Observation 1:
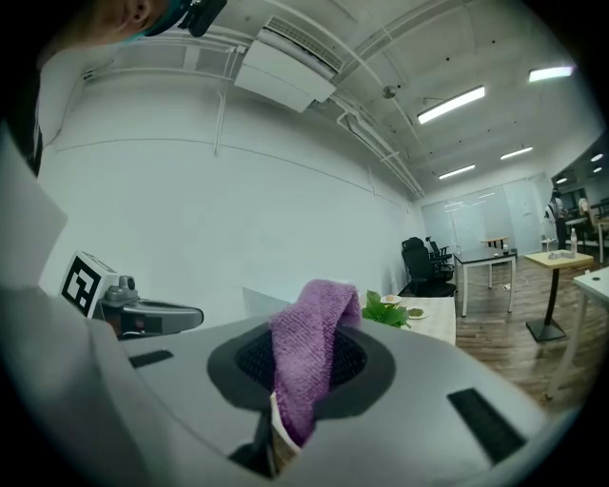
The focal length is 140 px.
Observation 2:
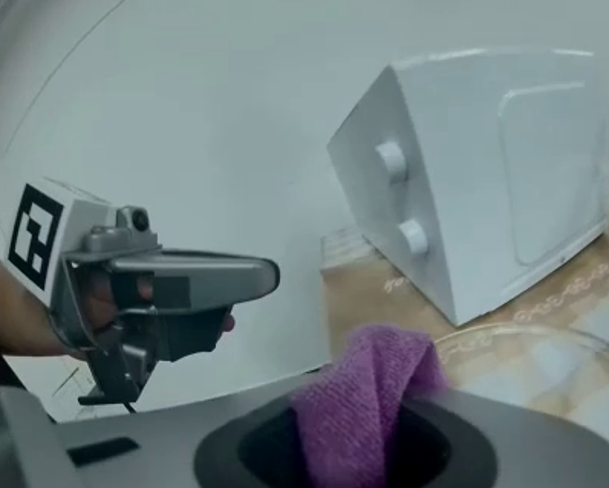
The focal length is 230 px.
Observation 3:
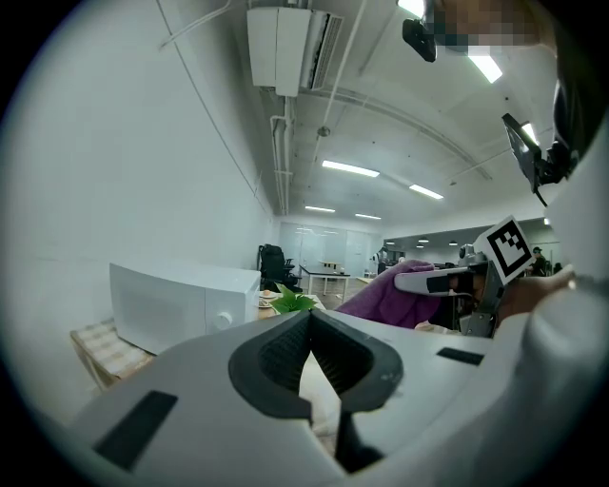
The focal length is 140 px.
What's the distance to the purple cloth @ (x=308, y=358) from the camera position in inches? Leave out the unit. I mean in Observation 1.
2.3

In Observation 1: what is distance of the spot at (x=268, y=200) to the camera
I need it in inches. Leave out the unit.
47.7

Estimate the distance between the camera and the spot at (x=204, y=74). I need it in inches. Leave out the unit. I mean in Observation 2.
30.5

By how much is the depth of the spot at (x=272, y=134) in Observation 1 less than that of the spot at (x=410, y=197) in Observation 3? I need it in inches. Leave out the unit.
134.2

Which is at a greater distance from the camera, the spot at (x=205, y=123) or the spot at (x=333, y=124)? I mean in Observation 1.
spot at (x=333, y=124)

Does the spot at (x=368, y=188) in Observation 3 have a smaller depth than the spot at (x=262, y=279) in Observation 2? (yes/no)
No.

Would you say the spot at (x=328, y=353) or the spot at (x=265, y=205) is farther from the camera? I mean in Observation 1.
spot at (x=265, y=205)

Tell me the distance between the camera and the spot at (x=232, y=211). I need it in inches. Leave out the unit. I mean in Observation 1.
39.8

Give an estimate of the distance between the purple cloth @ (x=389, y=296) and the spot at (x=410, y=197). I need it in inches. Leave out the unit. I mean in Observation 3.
247.4

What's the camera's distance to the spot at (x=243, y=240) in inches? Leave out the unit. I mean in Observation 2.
38.0

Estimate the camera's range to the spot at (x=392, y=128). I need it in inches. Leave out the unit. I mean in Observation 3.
86.7

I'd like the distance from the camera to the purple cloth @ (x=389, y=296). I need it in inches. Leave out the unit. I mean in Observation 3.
7.1

